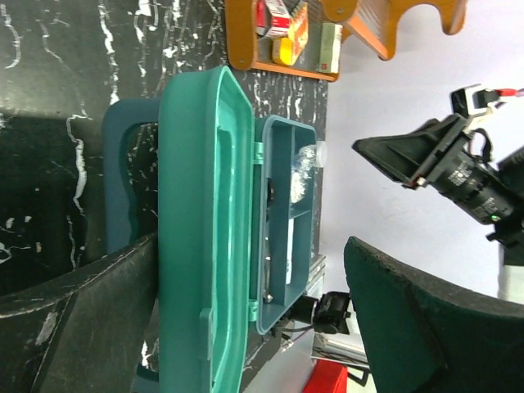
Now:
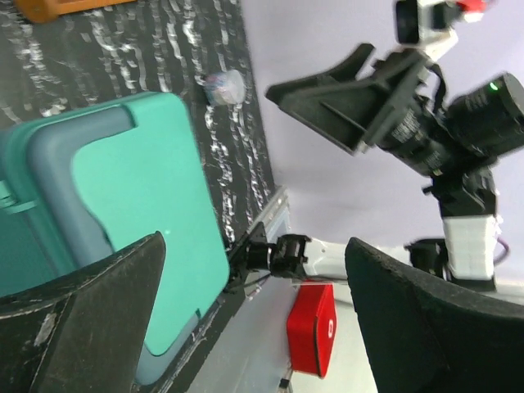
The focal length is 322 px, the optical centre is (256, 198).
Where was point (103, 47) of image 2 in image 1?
[255, 97]
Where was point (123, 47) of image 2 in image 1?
[264, 101]
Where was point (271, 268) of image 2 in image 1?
[314, 321]
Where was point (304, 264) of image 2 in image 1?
[346, 319]
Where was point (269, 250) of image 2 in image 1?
[315, 303]
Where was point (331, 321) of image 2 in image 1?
out of view
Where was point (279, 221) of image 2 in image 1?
[315, 286]
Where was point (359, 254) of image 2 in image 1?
on the gripper
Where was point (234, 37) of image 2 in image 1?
[319, 120]
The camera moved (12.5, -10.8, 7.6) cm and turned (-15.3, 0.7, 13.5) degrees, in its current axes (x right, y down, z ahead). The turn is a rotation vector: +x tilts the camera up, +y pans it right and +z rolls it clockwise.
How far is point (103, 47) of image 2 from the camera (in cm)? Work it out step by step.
Same point in image 1: (255, 97)
Lens distortion: small
Without the rotation = (255, 97) rotated by (15.3, -0.7, -13.5) degrees = (213, -4)
Disparity in x = 213 − 103 = 110 px
Pixels from centre = 213 − 256 = -43 px
Depth = (focal length × move right − pixels from centre × move ahead) ÷ disparity = (322 × 12.5 − (-43) × 7.6) ÷ 110 = (4025 − (-326.8)) ÷ 110 = 4351.8 ÷ 110 = 39.6 cm
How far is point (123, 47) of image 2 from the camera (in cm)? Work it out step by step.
Same point in image 1: (264, 101)
Lens distortion: small
Without the rotation = (264, 101) rotated by (15.3, -0.7, -13.5) degrees = (224, -1)
Disparity in x = 224 − 123 = 101 px
Pixels from centre = 224 − 256 = -32 px
Depth = (focal length × move right − pixels from centre × move ahead) ÷ disparity = (322 × 12.5 − (-32) × 7.6) ÷ 101 = (4025 − (-243.2)) ÷ 101 = 4268.2 ÷ 101 = 42.3 cm
